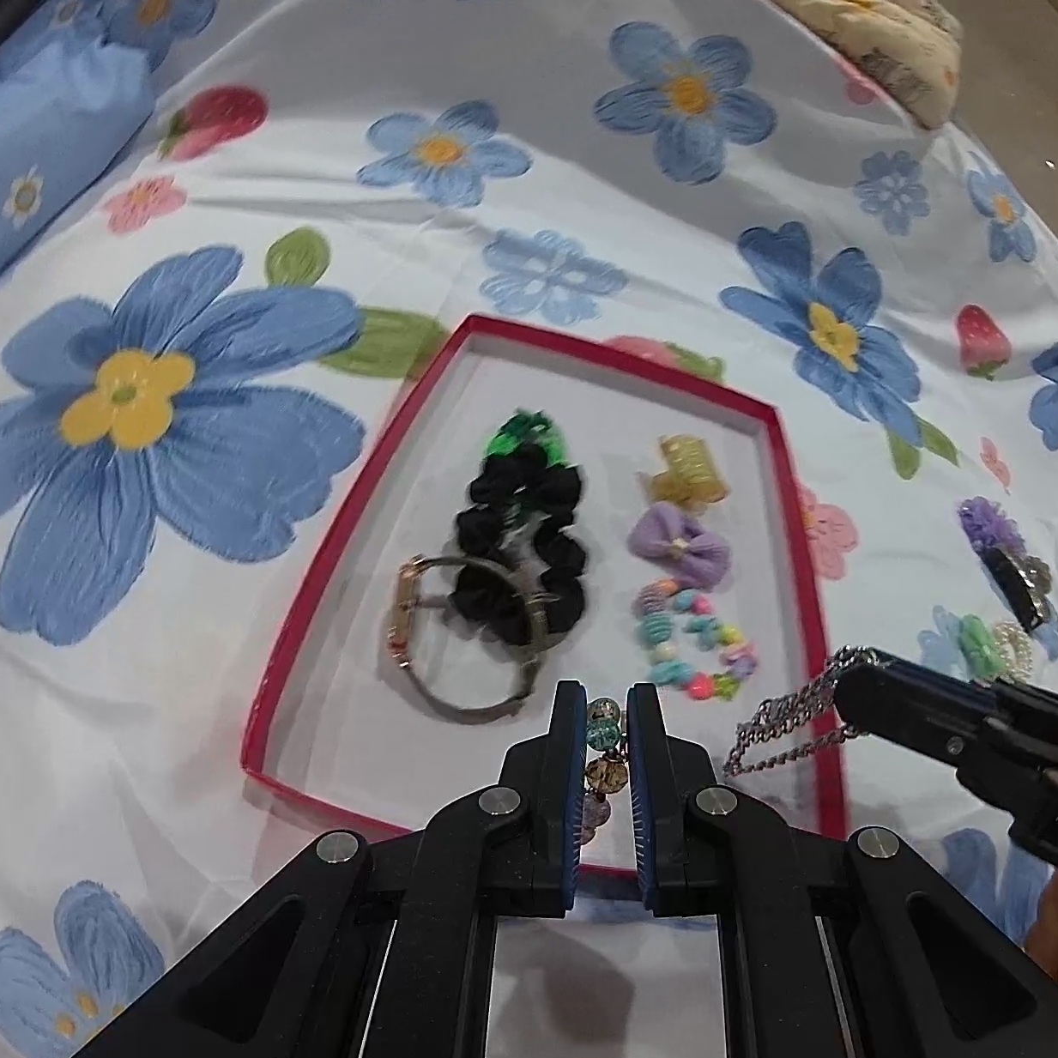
Relative position in the image: is the red-rimmed tray located at 344,737 right or left of the purple bow?
Answer:
left
Answer farther or closer: relative to the camera, which way must the purple bow move to reach the red-rimmed tray located at 344,737?
Answer:
closer
Relative to the red-rimmed tray located at 344,737, is the purple bow up or down in the image?
Answer:
up
